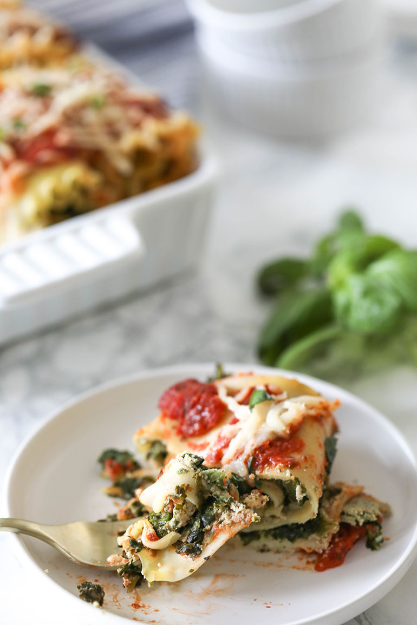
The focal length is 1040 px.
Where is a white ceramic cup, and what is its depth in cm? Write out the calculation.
Position in the image: (292, 92)
Edge pixels: (207, 86), (375, 99)
Apparent size = √((375 − 207)² + (99 − 86)²) = 169 px
Real size ≈ 9.8 cm
Depth = focal length × real size / apparent size = 1040 × 9.8 / 169 = 60.3 cm
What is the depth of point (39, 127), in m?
0.486
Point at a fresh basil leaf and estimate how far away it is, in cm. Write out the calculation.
Position in the image: (294, 321)
Edge pixels: (259, 352), (327, 291)
Apparent size = √((327 − 259)² + (352 − 291)²) = 91 px
Real size ≈ 4.0 cm
Depth = focal length × real size / apparent size = 1040 × 4.0 / 91 = 45.7 cm
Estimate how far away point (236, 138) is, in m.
0.669
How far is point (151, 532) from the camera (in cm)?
33.0
